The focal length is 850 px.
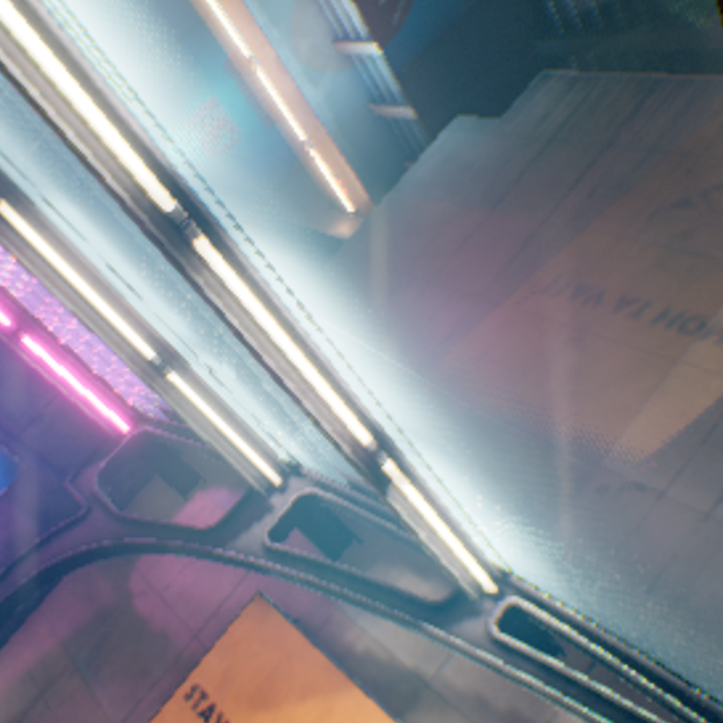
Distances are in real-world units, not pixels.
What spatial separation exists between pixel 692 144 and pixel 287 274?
1392cm

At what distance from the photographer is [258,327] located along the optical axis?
5.18m

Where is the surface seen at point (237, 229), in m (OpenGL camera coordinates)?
(-3.91, 3.95, -25.16)

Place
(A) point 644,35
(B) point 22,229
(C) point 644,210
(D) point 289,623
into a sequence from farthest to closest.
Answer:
1. (A) point 644,35
2. (C) point 644,210
3. (D) point 289,623
4. (B) point 22,229

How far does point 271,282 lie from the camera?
81.4ft

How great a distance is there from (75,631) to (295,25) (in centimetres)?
1281

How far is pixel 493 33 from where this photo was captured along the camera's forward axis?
14.1m

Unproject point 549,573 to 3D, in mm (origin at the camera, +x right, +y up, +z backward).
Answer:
(1858, -2220, -9257)

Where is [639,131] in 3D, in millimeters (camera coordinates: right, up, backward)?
(3804, 3274, -12925)

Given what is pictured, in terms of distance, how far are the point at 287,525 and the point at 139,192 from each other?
5665 millimetres

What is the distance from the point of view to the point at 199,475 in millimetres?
12470

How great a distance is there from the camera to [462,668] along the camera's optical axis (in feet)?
29.5

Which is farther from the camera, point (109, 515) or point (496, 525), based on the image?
point (109, 515)

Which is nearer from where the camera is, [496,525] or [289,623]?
[289,623]

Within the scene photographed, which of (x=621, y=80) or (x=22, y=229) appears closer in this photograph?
(x=22, y=229)

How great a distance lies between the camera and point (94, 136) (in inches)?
163

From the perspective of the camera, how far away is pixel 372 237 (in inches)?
567

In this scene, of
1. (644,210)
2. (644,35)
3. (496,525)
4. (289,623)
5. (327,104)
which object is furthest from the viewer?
(327,104)

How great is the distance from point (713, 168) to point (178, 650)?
9.31m

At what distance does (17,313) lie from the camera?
1000cm

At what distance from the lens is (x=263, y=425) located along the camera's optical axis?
12.7 metres

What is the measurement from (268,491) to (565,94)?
853cm

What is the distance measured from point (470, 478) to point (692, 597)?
109 inches
